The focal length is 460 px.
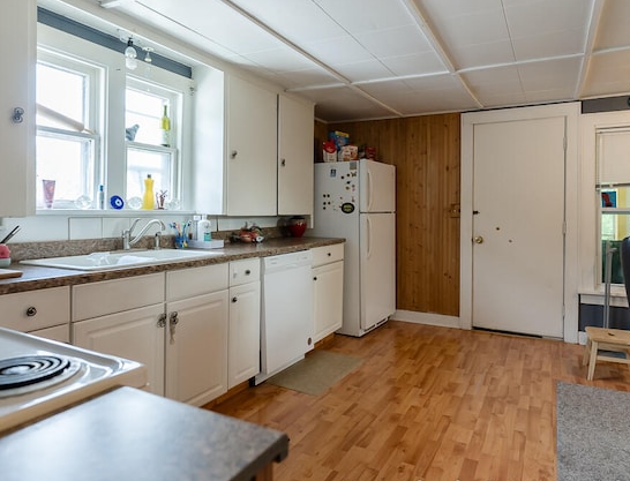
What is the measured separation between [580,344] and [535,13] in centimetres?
303

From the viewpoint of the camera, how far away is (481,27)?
2625mm

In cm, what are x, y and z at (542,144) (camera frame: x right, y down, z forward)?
(210, -88, 434)

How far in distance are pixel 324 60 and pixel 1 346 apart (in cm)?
278

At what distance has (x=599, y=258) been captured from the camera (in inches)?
164

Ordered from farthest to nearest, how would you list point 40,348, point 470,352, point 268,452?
point 470,352, point 40,348, point 268,452

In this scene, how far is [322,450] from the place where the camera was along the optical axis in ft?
7.46

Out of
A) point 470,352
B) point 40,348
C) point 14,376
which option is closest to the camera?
point 14,376

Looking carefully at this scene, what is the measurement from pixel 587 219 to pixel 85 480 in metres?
4.57

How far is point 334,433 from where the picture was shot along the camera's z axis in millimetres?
2456

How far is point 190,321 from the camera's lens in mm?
2459

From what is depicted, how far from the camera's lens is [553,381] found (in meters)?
3.28

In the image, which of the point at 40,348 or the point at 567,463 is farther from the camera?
the point at 567,463

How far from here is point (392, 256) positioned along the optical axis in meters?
4.91

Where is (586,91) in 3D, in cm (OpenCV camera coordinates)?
(229, -125, 397)

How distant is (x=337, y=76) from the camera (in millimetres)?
3537

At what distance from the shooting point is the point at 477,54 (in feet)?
10.1

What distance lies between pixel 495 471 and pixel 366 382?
1171 millimetres

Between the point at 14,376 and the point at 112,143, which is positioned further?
the point at 112,143

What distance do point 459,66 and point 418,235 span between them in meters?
2.00

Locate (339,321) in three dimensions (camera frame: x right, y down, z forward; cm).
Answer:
(23, 74, 422)

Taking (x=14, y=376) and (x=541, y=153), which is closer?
(x=14, y=376)

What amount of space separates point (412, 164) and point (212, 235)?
2.42 m
